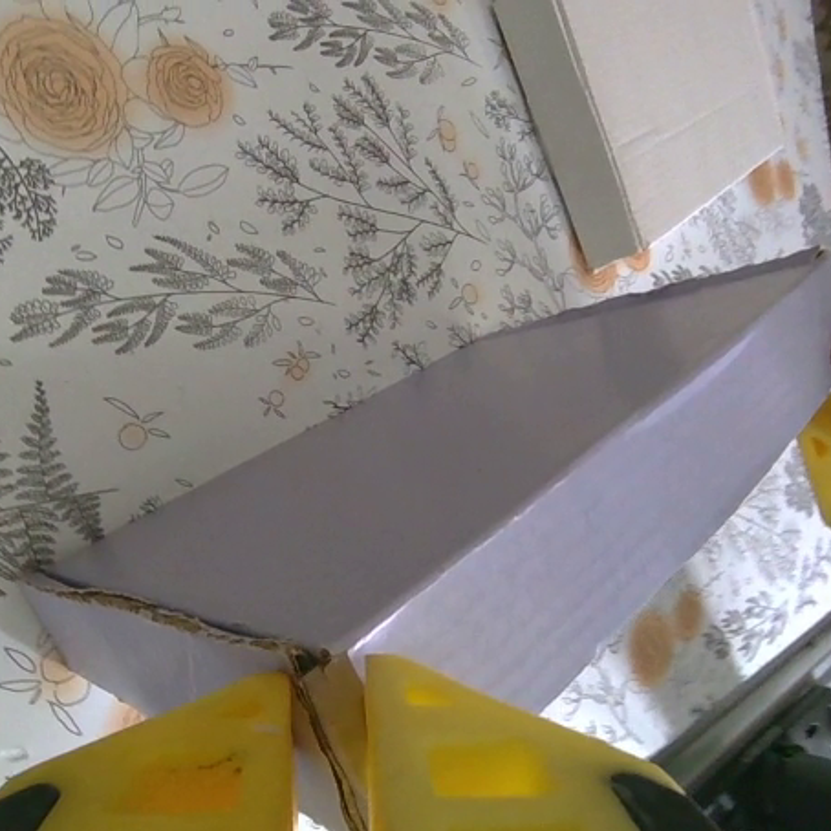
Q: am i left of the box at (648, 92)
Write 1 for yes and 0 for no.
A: 1
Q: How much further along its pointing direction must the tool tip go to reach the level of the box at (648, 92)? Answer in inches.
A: 12.0 inches
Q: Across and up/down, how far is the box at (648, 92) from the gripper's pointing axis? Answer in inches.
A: right: 6.1 inches / up: 2.9 inches
